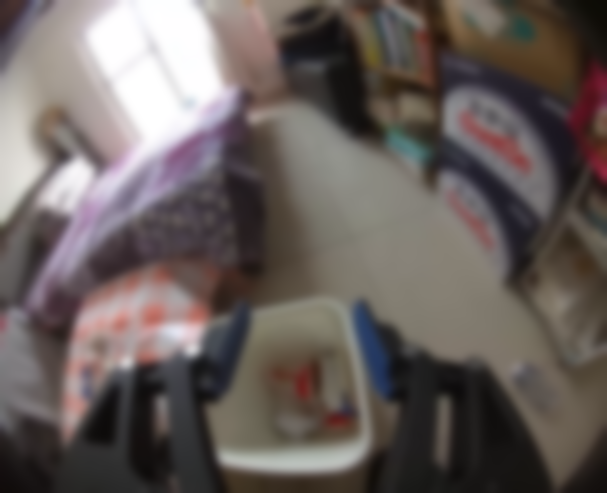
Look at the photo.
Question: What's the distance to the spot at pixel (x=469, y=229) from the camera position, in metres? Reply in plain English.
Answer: I'd say 0.532 meters.

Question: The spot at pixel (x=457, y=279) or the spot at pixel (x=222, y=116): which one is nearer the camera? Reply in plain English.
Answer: The spot at pixel (x=457, y=279), by the look of it.

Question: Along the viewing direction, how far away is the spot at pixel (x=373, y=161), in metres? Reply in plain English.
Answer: It's about 0.883 meters away.

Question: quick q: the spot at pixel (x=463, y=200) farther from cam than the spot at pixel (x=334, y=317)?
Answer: Yes

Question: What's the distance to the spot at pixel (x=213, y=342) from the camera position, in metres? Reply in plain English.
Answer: It's about 0.086 meters away.

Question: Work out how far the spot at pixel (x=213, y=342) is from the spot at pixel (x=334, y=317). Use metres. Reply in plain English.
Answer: Just about 0.242 meters.

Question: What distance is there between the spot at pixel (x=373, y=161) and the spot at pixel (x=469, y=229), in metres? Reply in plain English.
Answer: 0.495 meters

